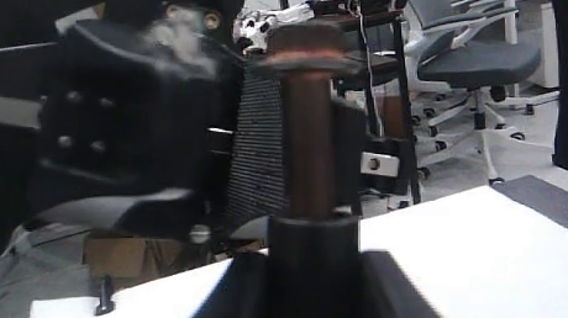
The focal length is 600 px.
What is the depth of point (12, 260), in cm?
258.7
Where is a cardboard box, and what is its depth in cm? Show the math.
Position in the image: (133, 261)
Opposite edges: (83, 258), (177, 268)
Size in the image = √((177 − 83)² + (268 − 258)²) = 95 px
Real size ≈ 33.2 cm
Distance from the camera = focal length × real size ÷ size in the image = 600 × 33.2 ÷ 95 = 209.7 cm
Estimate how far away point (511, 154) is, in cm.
272.4
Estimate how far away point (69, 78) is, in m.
0.160
